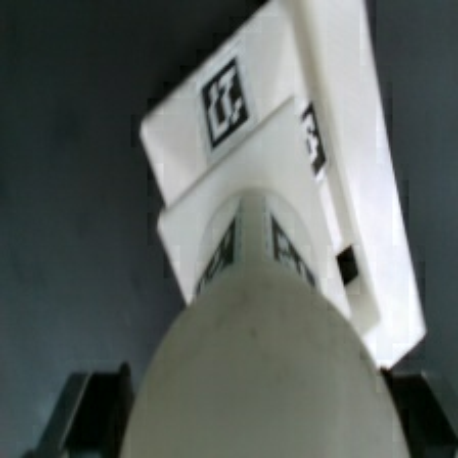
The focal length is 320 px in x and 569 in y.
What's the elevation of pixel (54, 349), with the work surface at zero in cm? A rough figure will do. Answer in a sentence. It's 0 cm up.
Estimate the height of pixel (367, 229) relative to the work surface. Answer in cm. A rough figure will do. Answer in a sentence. Its height is 3 cm.
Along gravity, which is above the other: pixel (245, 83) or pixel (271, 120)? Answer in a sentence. Pixel (271, 120) is higher.
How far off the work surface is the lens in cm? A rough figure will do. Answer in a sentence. It's 18 cm up.
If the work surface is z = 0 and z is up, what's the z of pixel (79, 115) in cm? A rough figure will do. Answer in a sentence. Its height is 0 cm.
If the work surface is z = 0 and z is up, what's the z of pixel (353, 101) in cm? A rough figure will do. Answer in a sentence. Its height is 3 cm.
